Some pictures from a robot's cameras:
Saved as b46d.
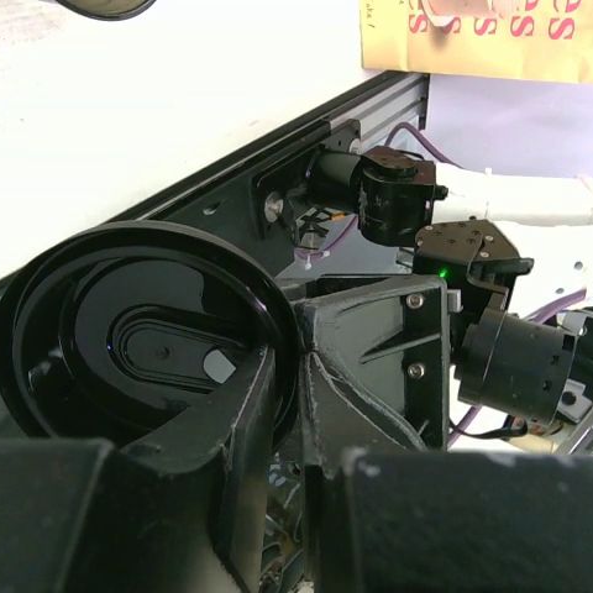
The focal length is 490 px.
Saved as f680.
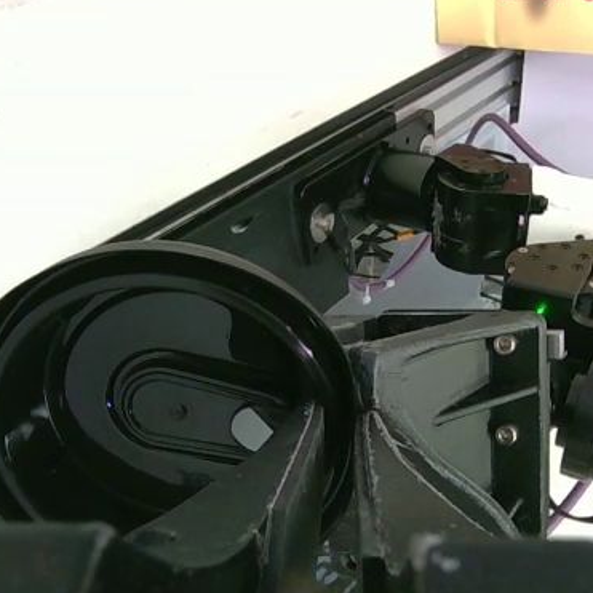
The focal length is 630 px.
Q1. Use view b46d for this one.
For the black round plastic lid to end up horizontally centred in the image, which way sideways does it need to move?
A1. Right.

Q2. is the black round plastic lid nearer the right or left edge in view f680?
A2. Left.

